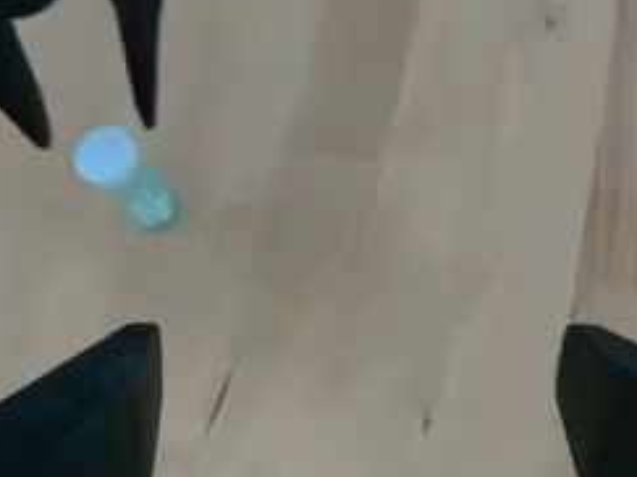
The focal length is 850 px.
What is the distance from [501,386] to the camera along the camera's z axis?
352 mm

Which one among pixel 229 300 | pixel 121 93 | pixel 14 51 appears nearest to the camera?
pixel 14 51

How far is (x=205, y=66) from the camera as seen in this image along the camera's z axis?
43.8cm

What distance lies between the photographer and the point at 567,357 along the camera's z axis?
0.105m

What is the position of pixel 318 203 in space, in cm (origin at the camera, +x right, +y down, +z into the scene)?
(-0.1, -1.7, 39.8)

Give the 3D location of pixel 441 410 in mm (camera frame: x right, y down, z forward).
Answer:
(50, 71, 353)

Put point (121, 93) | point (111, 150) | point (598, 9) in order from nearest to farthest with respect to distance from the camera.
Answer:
point (111, 150)
point (598, 9)
point (121, 93)

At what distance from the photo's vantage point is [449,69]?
0.414 m

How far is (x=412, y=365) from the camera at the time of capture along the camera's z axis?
361mm

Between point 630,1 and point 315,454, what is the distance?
0.260 metres

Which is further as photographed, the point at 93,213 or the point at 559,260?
the point at 93,213

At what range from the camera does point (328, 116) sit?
415 mm

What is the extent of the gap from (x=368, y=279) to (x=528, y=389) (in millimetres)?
82

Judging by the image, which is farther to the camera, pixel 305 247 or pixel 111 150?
pixel 305 247

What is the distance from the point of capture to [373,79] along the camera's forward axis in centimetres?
41.8

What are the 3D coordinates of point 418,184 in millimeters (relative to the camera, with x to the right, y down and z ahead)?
(45, -25, 393)

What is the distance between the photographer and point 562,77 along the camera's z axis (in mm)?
402

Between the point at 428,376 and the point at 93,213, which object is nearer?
the point at 428,376

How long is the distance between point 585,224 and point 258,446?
0.171 meters

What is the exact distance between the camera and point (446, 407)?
0.353 meters

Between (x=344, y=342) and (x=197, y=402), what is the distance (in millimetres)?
69

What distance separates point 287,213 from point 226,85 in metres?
0.081

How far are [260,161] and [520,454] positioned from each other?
7.02 inches
